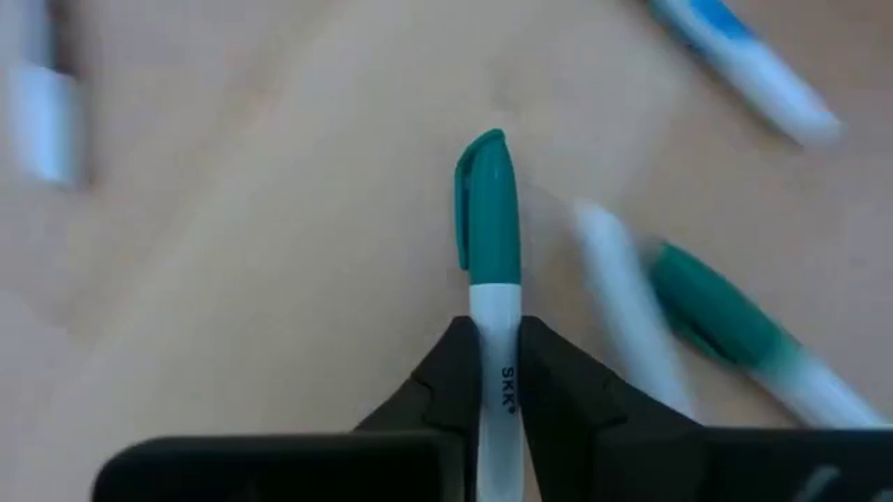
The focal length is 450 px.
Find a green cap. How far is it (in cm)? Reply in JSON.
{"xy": [487, 195], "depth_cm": 10.1}
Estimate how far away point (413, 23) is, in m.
0.115
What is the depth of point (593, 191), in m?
0.109
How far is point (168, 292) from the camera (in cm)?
10.8
